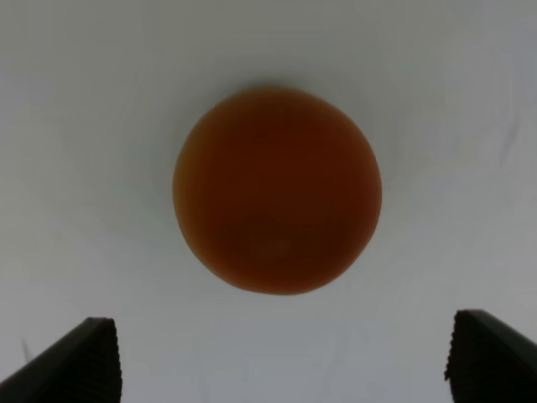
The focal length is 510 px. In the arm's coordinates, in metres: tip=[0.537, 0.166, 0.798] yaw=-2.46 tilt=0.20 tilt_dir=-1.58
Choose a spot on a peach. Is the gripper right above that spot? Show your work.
Peach: pixel (277, 190)
Spot straight below the gripper: (271, 282)
Offset right in the picture ~ 0.001 m
Offset up in the picture ~ 0.029 m
Picture right, in the arm's axes = (cos(yaw), sin(yaw)) = (cos(-2.46), sin(-2.46)) = (-0.777, -0.630)
Picture up, in the arm's axes = (-sin(yaw), cos(yaw)) = (0.630, -0.777)
Move = offset right * picture right + offset up * picture up = 0.001 * (-0.777, -0.630) + 0.029 * (0.630, -0.777) = (0.017, -0.023) m
Goal = tip + move = (0.537, 0.166) + (0.017, -0.023) = (0.554, 0.143) m
Length of the move = sqrt(0.017**2 + (-0.023)**2) = 0.029 m
Lined up (within 0.02 m)? 0.029 >= 0.02, so no
